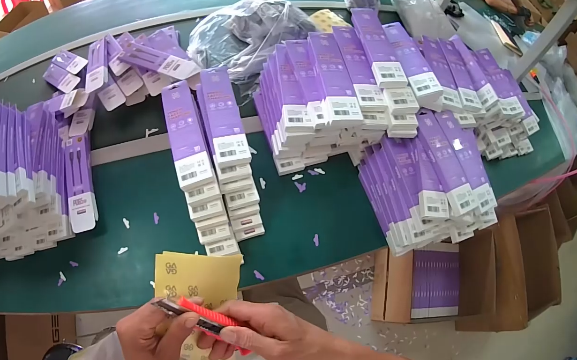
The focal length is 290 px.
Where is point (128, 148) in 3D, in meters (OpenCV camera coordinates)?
(-0.330, -0.065, 0.524)

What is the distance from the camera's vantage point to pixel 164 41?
1.947ft

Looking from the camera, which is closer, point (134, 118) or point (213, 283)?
point (213, 283)

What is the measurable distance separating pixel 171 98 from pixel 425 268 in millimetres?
1233

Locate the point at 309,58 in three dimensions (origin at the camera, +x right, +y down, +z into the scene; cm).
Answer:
(4.1, -22.4, 49.9)

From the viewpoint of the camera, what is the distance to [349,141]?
54.3cm

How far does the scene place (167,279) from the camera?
292mm

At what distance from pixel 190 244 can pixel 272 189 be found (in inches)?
7.28

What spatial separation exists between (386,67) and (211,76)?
0.995 ft

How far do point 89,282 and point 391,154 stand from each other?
602 mm

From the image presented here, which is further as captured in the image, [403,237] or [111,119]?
[111,119]

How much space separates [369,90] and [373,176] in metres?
0.17

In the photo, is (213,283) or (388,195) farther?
(388,195)

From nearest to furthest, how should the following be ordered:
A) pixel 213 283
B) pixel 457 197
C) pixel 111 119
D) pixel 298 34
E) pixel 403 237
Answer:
pixel 213 283, pixel 457 197, pixel 403 237, pixel 111 119, pixel 298 34

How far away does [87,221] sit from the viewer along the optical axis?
426 millimetres

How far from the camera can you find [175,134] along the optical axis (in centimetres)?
42.2

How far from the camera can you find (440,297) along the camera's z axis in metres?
1.14

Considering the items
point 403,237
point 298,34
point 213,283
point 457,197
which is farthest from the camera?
point 298,34

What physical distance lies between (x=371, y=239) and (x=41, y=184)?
0.62m

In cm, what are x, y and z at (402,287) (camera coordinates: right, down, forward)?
(41.6, 38.8, 92.9)

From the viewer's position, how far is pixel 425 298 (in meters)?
1.13

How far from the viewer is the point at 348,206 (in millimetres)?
555

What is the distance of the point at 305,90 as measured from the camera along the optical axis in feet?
1.56
